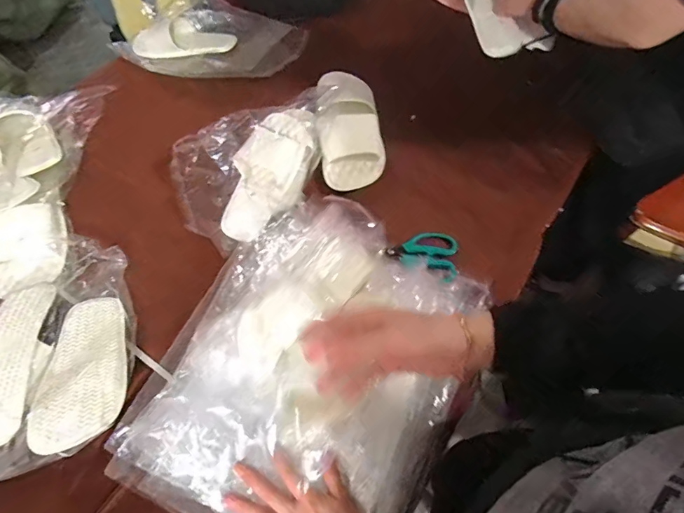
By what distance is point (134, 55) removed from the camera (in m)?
0.940

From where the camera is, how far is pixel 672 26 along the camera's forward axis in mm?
590

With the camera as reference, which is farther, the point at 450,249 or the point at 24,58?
the point at 24,58

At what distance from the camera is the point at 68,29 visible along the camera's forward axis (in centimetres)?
222.8

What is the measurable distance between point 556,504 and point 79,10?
2879 millimetres

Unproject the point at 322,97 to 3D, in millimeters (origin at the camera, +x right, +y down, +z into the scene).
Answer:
(-39, -310, 816)

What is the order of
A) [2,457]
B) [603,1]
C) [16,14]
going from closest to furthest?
[2,457], [603,1], [16,14]

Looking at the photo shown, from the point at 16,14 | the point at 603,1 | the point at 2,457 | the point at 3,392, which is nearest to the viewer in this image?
the point at 2,457

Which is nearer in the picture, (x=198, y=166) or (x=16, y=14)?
(x=198, y=166)

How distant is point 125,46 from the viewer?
3.102 feet

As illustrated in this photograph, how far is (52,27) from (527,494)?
9.349ft

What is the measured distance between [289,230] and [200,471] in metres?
0.337

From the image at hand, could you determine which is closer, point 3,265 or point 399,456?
point 399,456

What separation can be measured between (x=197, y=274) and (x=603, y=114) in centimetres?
93.6

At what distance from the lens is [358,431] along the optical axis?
52.1 centimetres

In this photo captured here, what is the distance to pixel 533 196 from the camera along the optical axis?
759 millimetres

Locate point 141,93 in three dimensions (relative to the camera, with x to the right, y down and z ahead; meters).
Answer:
(-0.465, -0.379, 0.972)

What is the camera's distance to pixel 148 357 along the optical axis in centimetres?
59.6

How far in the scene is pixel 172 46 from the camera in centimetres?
92.4

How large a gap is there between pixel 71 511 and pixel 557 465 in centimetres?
63.3

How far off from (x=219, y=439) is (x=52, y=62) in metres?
2.541

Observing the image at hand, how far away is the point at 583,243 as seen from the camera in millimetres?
1217

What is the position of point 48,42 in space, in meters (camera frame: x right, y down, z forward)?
(-1.539, -1.124, 2.194)
